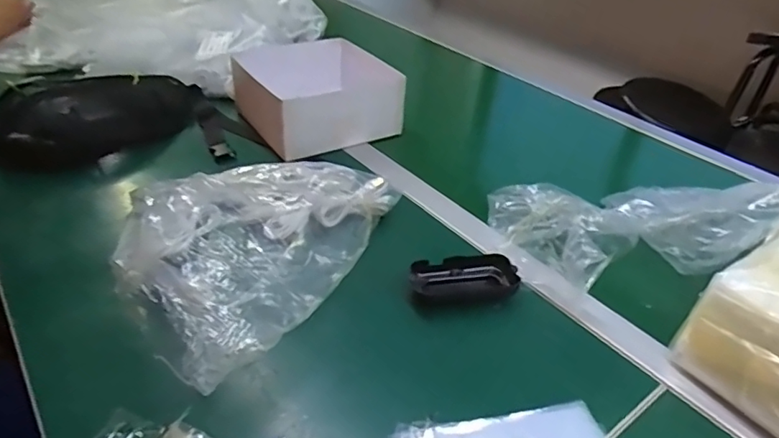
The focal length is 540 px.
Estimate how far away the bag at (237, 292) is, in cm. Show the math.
Opposite edges: (160, 356), (383, 177)
Physical span: about 29.5 cm
Span in the image = sqrt((383 - 160)^2 + (356 - 177)^2) = 286 px
Distance from the camera = focal length * physical span / span in the image = 540 * 29.5 / 286 = 55.7 cm
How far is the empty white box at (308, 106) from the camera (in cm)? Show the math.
Opposite edges: (234, 98), (404, 98)
Physical span: about 26.2 cm
Span in the image = 404 - 234 = 170 px
Distance from the camera = focal length * physical span / span in the image = 540 * 26.2 / 170 = 83.2 cm
